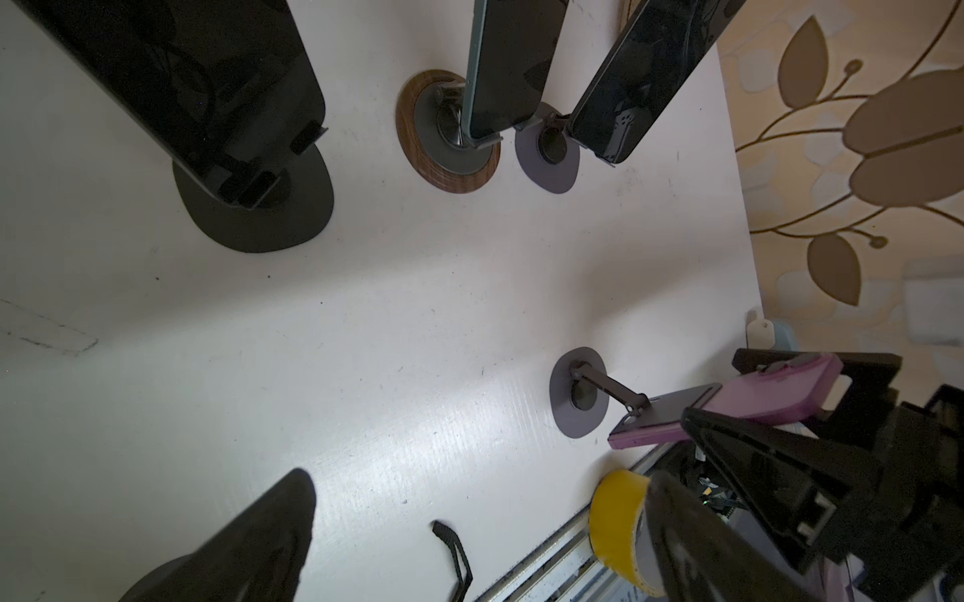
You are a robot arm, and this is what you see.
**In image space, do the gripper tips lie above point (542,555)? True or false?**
True

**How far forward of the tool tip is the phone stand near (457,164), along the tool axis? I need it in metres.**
0.224 metres

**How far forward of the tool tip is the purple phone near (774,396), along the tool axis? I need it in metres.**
0.087 metres

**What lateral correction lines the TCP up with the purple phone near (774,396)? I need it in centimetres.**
Right 17.0 centimetres

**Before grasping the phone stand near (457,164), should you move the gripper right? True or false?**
False

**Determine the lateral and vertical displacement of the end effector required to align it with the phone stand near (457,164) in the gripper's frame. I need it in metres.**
Left 0.018 metres / up 0.057 metres

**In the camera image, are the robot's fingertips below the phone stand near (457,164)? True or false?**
True

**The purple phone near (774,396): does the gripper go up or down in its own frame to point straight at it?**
Down

